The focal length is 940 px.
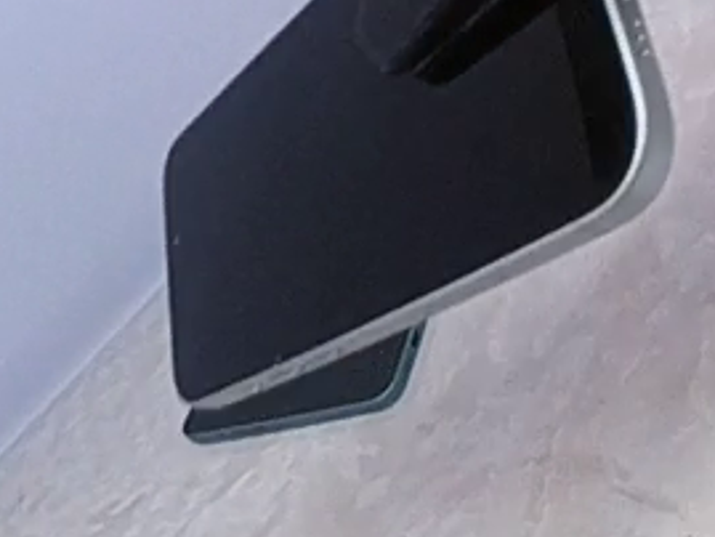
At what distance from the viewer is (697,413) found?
0.294 meters

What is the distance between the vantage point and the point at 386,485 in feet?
1.230

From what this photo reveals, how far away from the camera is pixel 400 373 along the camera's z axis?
41.3 centimetres

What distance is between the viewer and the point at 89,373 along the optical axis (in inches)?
26.37

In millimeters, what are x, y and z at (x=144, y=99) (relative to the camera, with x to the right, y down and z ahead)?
(-164, -130, 706)

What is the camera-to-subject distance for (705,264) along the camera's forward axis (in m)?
0.336

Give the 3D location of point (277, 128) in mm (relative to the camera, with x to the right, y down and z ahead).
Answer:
(-16, -28, 187)

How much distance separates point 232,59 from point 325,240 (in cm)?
58.6

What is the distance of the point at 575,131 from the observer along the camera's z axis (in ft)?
0.405

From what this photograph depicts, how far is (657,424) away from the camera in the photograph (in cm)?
30.2

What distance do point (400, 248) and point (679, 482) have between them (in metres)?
0.176

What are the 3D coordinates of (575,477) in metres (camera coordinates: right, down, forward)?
(0.076, 0.071, 0.312)

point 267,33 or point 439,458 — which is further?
point 267,33

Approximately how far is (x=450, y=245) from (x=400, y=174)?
0.060 ft

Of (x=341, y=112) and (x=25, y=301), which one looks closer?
(x=341, y=112)

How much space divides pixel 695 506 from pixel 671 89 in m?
0.220

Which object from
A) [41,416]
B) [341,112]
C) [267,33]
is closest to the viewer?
[341,112]

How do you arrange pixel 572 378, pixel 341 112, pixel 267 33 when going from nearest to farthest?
1. pixel 341 112
2. pixel 572 378
3. pixel 267 33

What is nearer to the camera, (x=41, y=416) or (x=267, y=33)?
(x=41, y=416)

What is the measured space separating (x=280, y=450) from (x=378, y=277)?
0.996 feet

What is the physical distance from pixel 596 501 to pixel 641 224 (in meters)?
0.127

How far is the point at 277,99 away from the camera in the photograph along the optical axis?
188 mm

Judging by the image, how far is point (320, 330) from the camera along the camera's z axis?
166 mm
